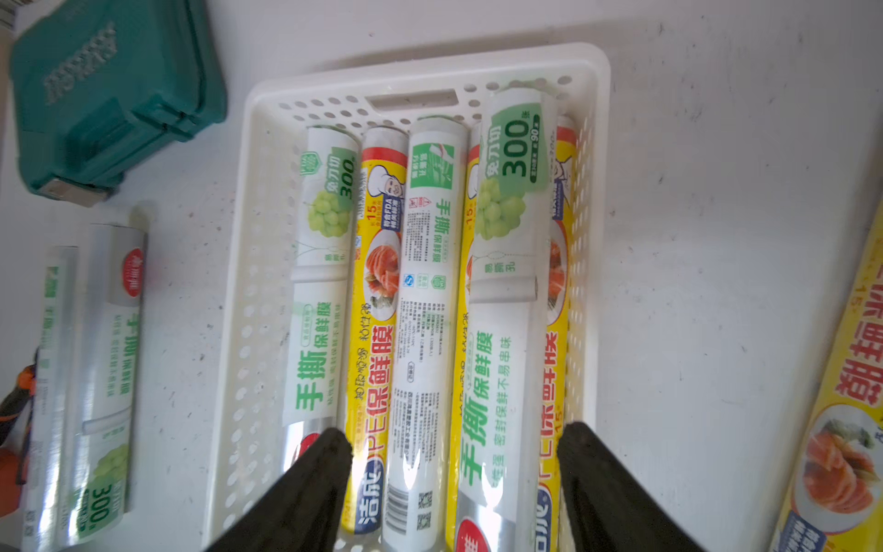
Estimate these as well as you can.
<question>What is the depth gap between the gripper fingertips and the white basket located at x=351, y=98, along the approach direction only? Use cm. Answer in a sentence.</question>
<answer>Ignoring sideways offset, the white basket is ahead of the fingertips along the tool axis by 19.5 centimetres.</answer>
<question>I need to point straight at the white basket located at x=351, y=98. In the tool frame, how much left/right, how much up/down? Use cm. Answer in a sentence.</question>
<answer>Aligning the claw with the white basket located at x=351, y=98 in the end effector's frame takes 7.1 centimetres left and 9.3 centimetres up.</answer>
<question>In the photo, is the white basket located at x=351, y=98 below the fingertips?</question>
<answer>No.</answer>
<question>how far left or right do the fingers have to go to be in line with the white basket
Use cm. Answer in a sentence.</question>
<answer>Compared with the fingertips, the white basket sits off to the side by 7.1 centimetres left.</answer>
